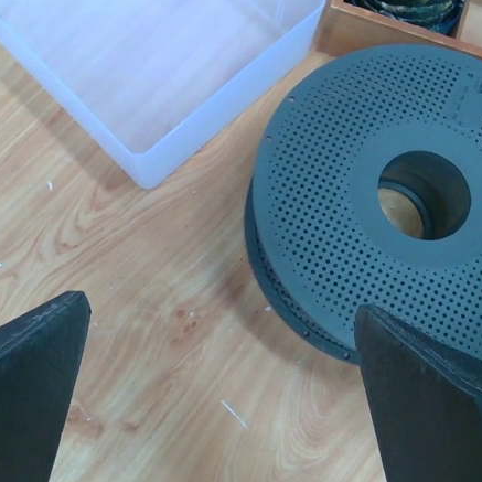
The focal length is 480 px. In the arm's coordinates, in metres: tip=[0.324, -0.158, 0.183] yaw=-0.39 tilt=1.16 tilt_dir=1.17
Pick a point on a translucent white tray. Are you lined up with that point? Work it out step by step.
Translucent white tray: pixel (153, 54)
Going straight down, the gripper lands at: (221, 350)
Offset right in the picture ≈ -0.054 m
Offset up in the picture ≈ 0.219 m
Picture right, in the arm's axes = (cos(yaw), sin(yaw)) = (cos(-0.39), sin(-0.39)) = (0.925, -0.380)
Picture up, in the arm's axes = (-sin(yaw), cos(yaw)) = (0.380, 0.925)
Move = offset right × picture right + offset up × picture up = -0.054 × (0.925, -0.380) + 0.219 × (0.380, 0.925) = (0.033, 0.223) m
Target = tip + move = (0.324, -0.158) + (0.033, 0.223) = (0.357, 0.065) m
Length of the move = √(0.033² + 0.223²) = 0.225 m
Lined up (within 0.02 m)? 0.225 ≥ 0.02, so no
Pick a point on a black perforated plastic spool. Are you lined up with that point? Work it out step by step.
Black perforated plastic spool: pixel (478, 284)
Going straight down, the gripper lands at: (221, 350)
Offset right in the picture ≈ 0.141 m
Offset up in the picture ≈ 0.033 m
Picture right, in the arm's axes = (cos(yaw), sin(yaw)) = (cos(-0.39), sin(-0.39)) = (0.925, -0.380)
Picture up, in the arm's axes = (-sin(yaw), cos(yaw)) = (0.380, 0.925)
Move = offset right × picture right + offset up × picture up = 0.141 × (0.925, -0.380) + 0.033 × (0.380, 0.925) = (0.143, -0.023) m
Target = tip + move = (0.324, -0.158) + (0.143, -0.023) = (0.467, -0.181) m
Length of the move = √(0.143² + (-0.023)²) = 0.145 m
Lined up (within 0.02 m)? 0.145 ≥ 0.02, so no
